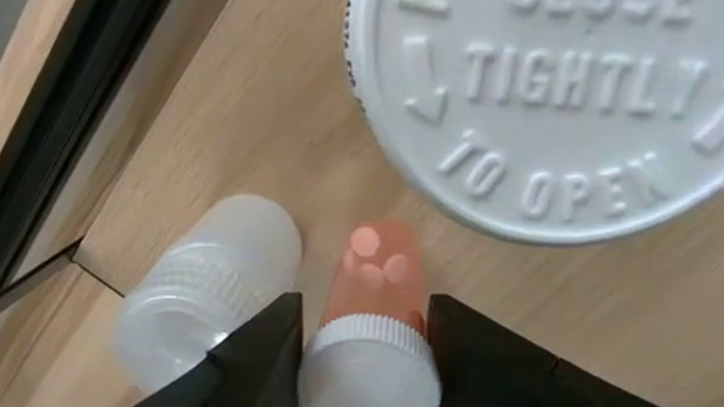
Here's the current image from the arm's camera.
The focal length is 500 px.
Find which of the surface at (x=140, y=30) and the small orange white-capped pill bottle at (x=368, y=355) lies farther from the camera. The surface at (x=140, y=30)
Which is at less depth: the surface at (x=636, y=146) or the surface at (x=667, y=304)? The surface at (x=636, y=146)
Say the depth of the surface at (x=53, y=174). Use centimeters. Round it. About 19cm
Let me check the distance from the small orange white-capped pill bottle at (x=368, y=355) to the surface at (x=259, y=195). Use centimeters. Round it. About 12cm
